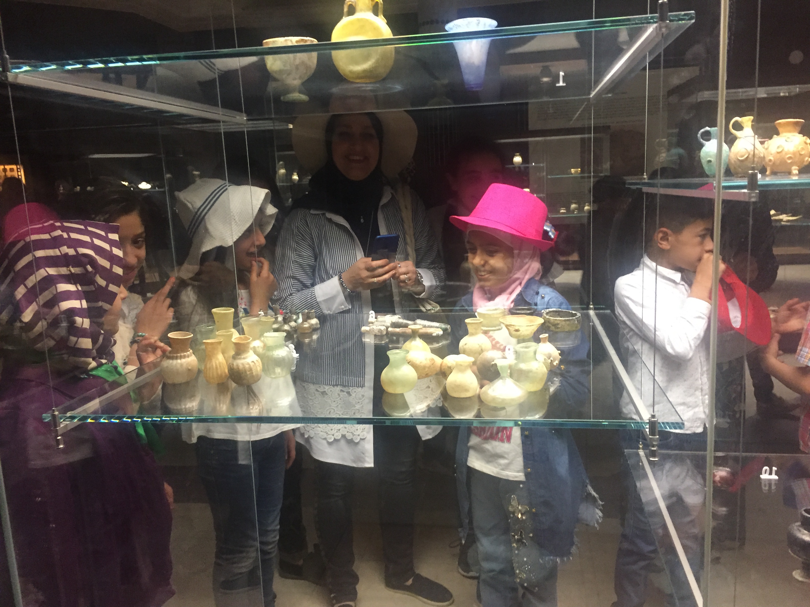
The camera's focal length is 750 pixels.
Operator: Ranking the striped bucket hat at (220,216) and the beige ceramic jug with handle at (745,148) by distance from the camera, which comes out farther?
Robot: The striped bucket hat
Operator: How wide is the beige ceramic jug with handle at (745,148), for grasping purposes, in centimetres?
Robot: 5.4 cm
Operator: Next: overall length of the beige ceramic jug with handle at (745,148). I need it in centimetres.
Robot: 9.9 cm
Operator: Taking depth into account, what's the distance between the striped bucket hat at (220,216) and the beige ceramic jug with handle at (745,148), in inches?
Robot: 42.3 in
